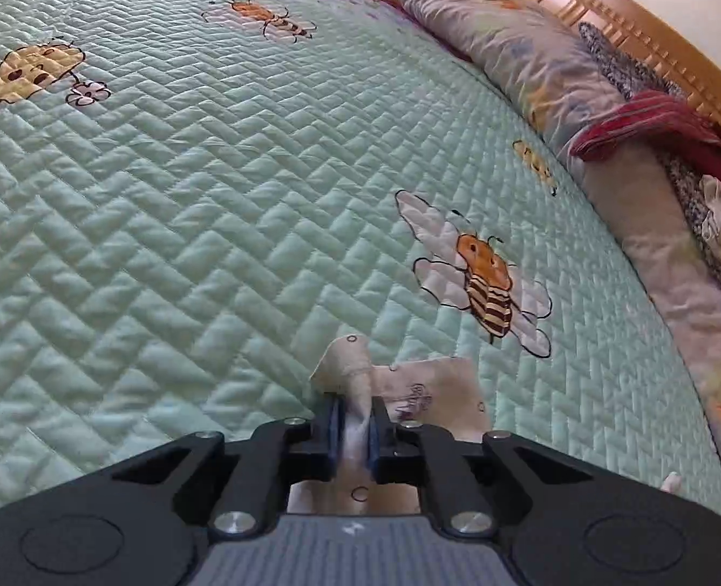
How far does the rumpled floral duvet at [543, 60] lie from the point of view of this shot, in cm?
Roughly 61.6 cm.
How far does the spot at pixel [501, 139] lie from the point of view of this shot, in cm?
Roughly 49.2 cm.
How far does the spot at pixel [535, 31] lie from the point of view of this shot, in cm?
Roughly 64.9 cm.
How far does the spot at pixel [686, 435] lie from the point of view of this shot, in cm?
Roughly 31.3 cm.
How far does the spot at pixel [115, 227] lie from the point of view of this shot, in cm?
Roughly 15.1 cm.
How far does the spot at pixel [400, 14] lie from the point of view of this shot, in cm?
Roughly 84.8 cm.
